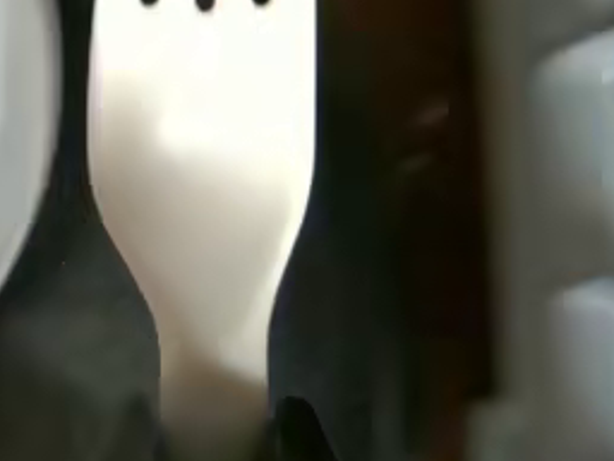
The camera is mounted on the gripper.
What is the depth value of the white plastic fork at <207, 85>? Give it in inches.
About 4.1 in
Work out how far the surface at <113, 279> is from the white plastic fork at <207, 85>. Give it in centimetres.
About 10.0 cm
